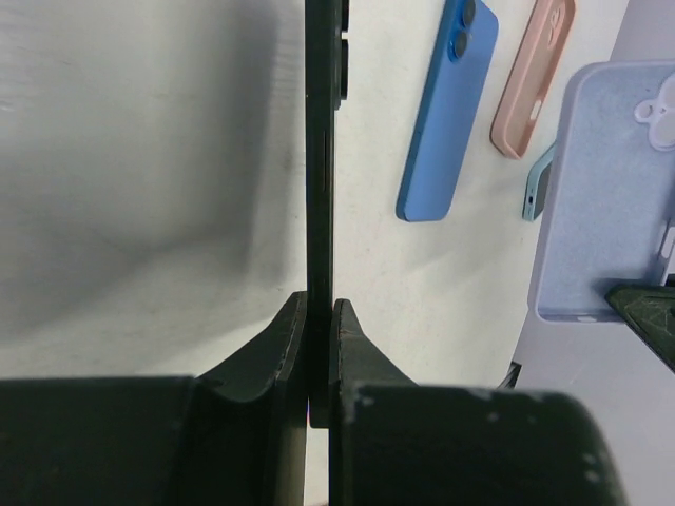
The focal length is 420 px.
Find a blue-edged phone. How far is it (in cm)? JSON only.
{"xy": [540, 173], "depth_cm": 47.9}
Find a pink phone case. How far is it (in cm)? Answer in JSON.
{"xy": [546, 32], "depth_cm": 36.7}
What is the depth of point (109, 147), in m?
0.133
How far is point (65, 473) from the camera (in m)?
0.030
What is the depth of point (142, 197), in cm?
14.7
